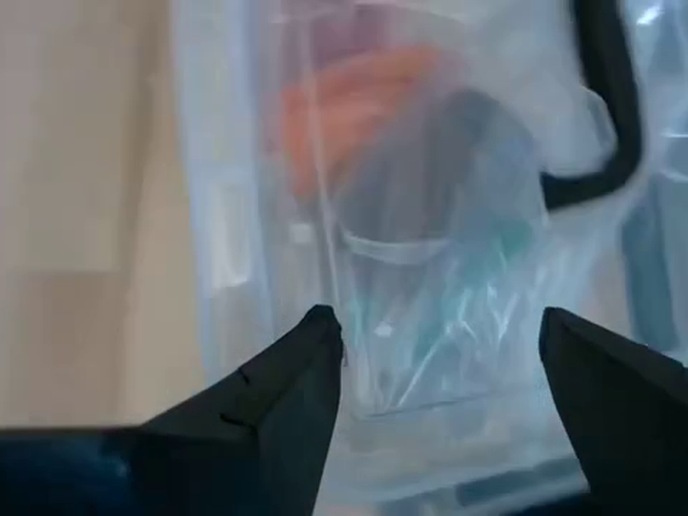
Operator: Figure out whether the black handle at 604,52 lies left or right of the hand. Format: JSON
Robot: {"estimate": "right"}
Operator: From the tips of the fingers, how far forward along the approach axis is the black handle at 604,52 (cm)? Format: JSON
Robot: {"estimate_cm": 23.0}
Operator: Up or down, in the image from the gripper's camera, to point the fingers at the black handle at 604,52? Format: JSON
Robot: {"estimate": "up"}
